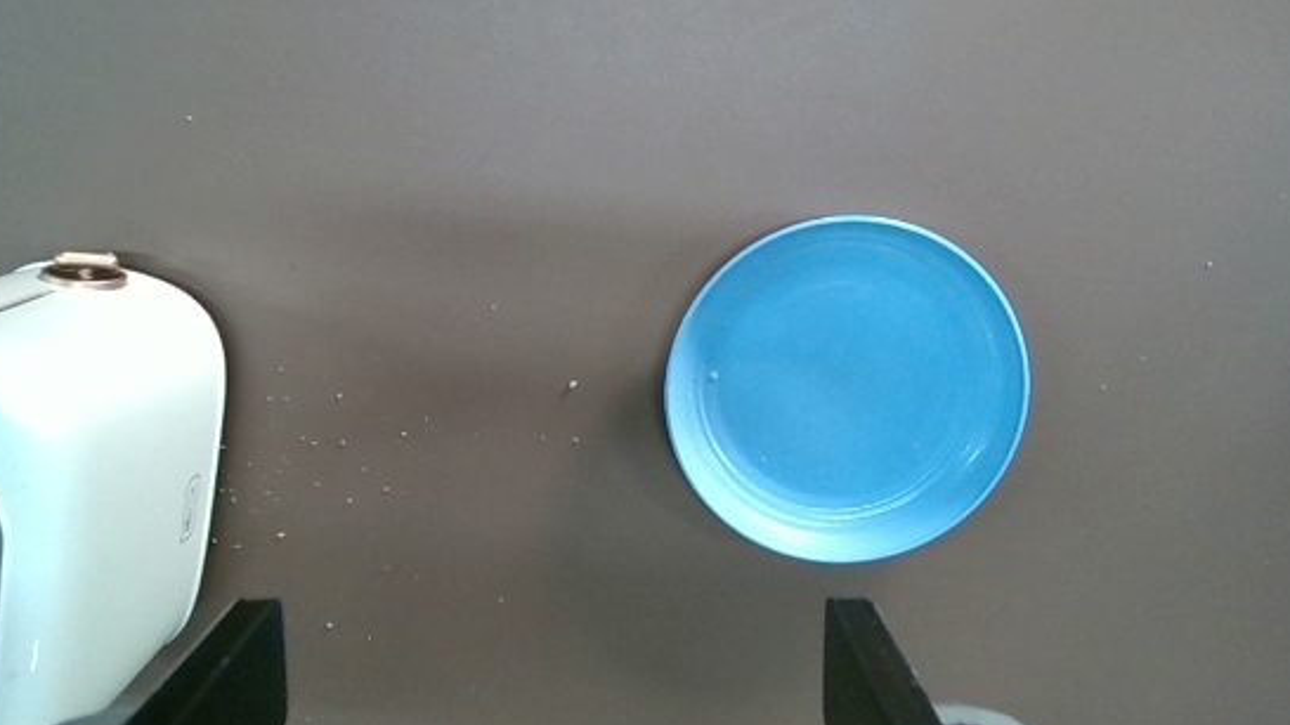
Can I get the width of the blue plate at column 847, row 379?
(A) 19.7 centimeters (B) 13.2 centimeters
A

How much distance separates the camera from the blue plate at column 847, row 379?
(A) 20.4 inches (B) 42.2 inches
A

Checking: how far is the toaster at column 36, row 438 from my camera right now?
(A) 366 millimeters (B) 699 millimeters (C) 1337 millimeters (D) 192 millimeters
A

